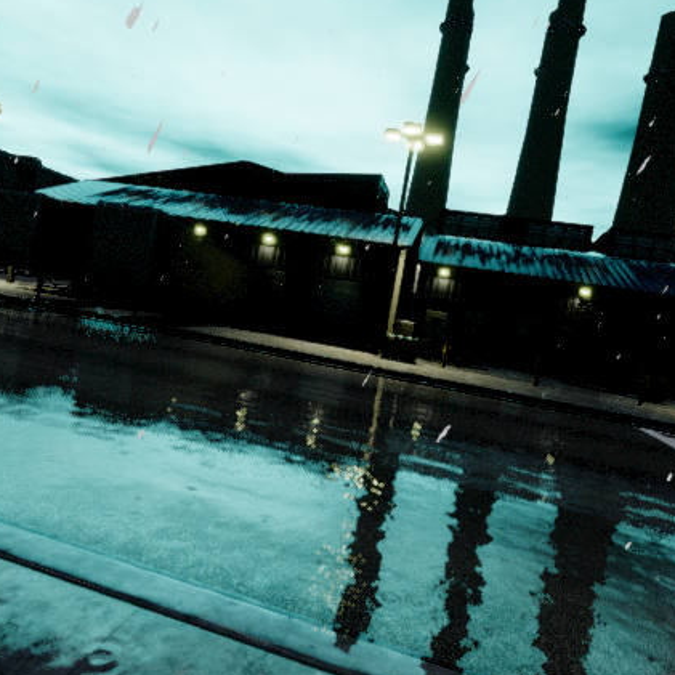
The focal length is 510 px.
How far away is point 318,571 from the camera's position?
4.26 m

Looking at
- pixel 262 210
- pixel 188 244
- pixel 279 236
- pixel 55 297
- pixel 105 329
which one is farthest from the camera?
pixel 279 236

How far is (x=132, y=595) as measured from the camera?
118 inches

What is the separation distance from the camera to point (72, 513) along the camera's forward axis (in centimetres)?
443

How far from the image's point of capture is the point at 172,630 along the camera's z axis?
2813 millimetres

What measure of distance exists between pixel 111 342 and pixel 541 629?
14142mm

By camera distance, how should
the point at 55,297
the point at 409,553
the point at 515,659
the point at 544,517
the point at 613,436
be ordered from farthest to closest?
the point at 55,297, the point at 613,436, the point at 544,517, the point at 409,553, the point at 515,659

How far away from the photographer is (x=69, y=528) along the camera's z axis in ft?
13.7

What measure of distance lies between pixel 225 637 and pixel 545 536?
172 inches

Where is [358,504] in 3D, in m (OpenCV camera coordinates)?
(0.22, 1.91, 5.90)

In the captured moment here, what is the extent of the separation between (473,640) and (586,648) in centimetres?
89

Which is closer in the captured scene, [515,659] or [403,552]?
[515,659]

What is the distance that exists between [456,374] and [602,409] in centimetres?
546

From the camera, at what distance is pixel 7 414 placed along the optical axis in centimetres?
679

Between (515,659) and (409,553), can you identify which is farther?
(409,553)

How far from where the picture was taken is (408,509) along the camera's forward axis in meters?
6.03

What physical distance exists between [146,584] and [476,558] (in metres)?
3.24

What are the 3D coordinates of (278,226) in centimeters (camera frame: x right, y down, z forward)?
(-326, -597, 2749)

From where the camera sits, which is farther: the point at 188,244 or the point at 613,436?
the point at 188,244

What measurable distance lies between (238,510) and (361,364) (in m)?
13.5

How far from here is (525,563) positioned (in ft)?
16.9

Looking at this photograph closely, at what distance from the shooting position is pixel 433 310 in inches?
1473

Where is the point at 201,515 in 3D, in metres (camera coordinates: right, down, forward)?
(-1.32, 1.71, 4.87)
